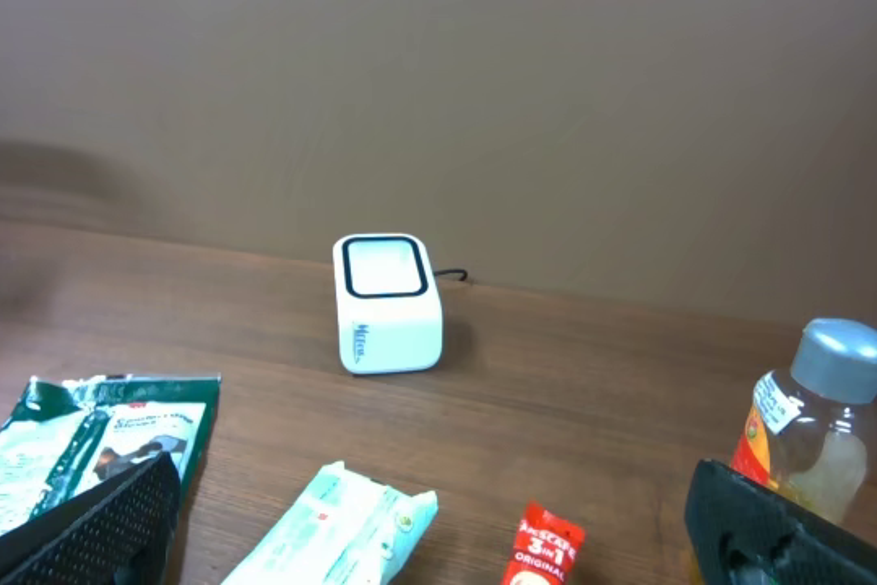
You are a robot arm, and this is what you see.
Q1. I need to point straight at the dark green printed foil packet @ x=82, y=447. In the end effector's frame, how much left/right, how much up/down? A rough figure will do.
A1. 9 inches left and 6 inches down.

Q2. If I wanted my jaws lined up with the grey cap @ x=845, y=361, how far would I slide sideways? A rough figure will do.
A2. 6 inches right.

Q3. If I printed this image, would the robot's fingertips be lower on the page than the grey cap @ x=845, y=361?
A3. Yes.

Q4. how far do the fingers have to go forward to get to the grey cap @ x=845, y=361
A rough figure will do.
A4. Approximately 4 inches.

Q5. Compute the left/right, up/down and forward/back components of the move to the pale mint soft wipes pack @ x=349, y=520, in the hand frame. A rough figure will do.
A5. 2 inches left, 6 inches down and 5 inches forward.

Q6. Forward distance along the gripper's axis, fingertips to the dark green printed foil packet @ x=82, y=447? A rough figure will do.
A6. Approximately 7 inches.

